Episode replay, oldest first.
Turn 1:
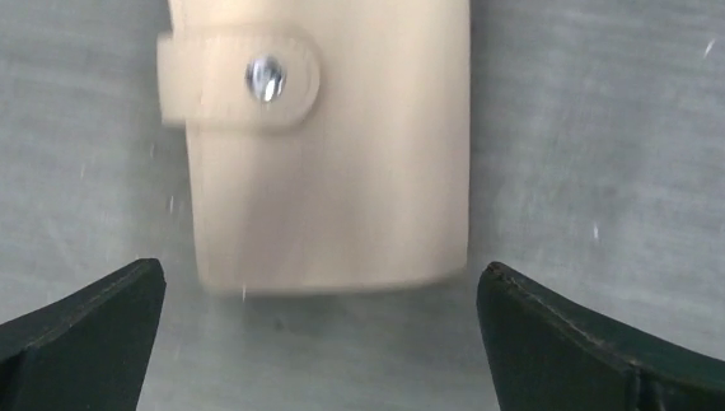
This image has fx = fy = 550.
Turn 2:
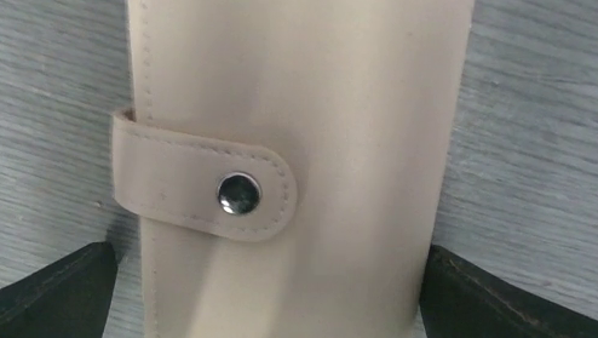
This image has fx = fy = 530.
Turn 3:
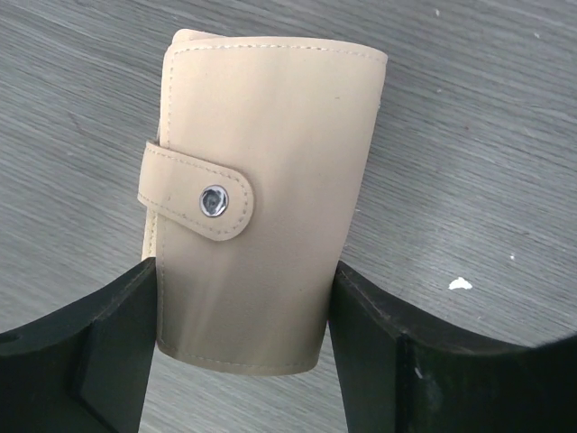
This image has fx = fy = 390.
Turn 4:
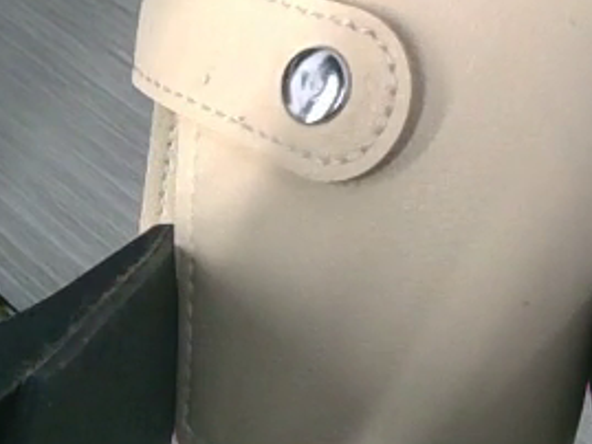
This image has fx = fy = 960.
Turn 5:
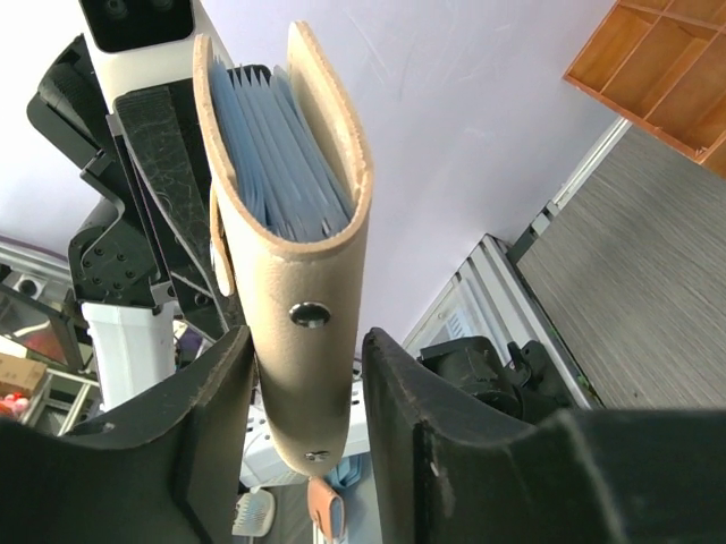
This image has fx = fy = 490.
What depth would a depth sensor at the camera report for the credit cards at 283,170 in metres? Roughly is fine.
0.10 m
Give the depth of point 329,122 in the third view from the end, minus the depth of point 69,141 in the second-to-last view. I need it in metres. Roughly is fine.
-0.31 m
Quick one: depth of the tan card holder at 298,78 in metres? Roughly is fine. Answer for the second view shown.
0.11 m
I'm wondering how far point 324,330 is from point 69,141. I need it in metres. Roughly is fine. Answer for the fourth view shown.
0.32 m
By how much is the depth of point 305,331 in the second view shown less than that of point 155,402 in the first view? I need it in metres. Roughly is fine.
0.05 m
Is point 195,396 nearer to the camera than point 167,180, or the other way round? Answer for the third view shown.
point 167,180
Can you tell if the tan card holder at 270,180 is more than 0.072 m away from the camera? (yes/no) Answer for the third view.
yes
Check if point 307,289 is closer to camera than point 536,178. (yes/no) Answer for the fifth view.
yes
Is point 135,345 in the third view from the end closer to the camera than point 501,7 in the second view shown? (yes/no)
yes
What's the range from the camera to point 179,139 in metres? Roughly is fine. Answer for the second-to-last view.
0.13 m
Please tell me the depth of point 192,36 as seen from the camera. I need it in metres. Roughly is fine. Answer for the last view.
0.20 m
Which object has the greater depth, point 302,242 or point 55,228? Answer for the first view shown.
point 55,228
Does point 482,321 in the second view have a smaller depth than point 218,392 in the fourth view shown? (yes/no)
yes
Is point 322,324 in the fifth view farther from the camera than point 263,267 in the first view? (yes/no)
no
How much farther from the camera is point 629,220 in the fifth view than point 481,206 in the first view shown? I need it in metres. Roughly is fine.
0.35 m
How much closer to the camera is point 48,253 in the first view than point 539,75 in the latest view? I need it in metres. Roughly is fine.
0.44 m
